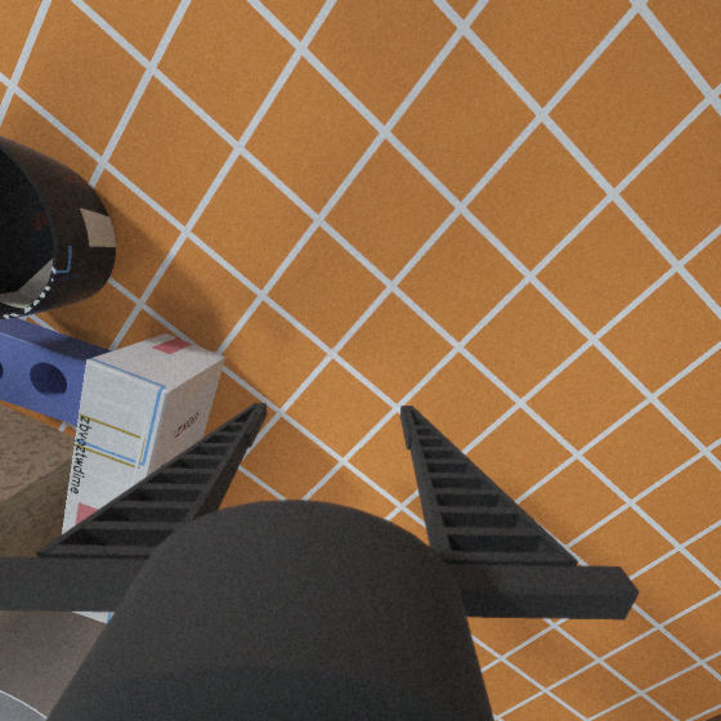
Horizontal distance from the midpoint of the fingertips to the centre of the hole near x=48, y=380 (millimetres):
146
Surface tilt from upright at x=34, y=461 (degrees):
0
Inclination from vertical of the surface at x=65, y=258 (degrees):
1
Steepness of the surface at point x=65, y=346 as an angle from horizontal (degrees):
89
